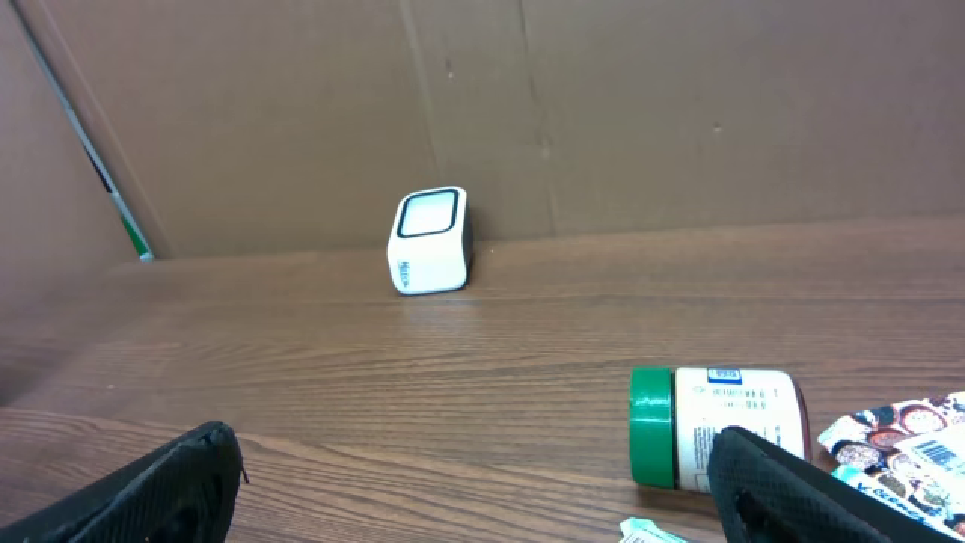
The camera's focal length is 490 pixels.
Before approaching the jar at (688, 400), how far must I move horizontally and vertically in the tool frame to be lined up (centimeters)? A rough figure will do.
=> Right 11 cm / down 10 cm
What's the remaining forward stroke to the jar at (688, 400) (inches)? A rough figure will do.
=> 5 in
